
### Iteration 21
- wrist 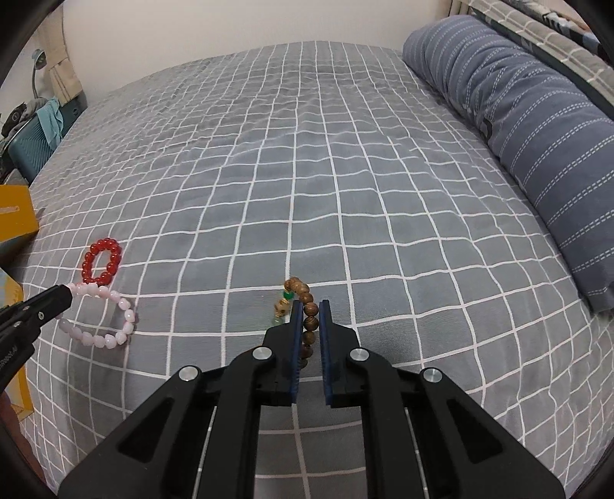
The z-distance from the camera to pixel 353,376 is 6.5 cm.
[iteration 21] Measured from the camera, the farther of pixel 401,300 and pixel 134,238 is pixel 134,238.

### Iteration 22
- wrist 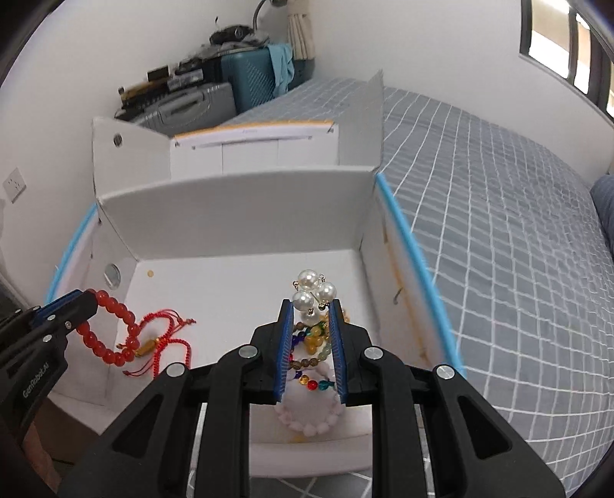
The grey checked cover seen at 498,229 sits 35.2 cm from the camera.
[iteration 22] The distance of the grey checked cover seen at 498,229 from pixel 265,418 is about 47.9 cm.
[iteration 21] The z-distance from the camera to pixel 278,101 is 42.6 cm.
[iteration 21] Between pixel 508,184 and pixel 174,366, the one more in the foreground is pixel 174,366.
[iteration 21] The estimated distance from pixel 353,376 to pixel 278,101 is 51.3 cm.
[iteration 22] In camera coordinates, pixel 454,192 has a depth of 42.6 cm.
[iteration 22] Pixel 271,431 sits 16.7 cm from the camera.
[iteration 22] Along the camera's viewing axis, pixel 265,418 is 17.5 cm out.
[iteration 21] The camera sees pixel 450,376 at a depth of 13.7 cm.
